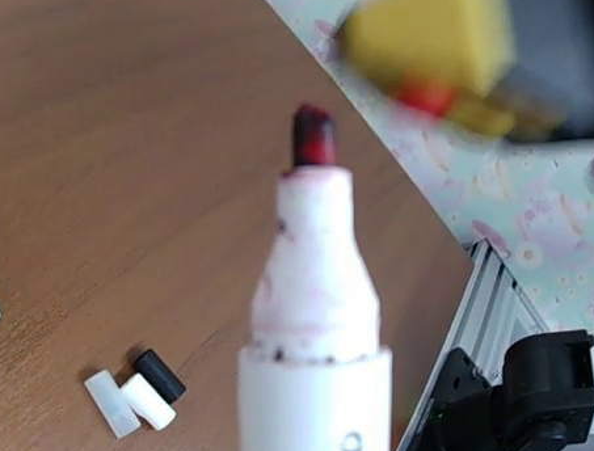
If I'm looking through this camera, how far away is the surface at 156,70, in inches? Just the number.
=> 17.0
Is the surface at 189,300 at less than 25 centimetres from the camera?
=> no
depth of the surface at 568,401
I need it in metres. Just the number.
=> 0.329
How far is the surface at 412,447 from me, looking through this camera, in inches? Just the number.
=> 16.1
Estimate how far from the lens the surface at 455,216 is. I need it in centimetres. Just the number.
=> 70.0
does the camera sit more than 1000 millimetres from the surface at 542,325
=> no
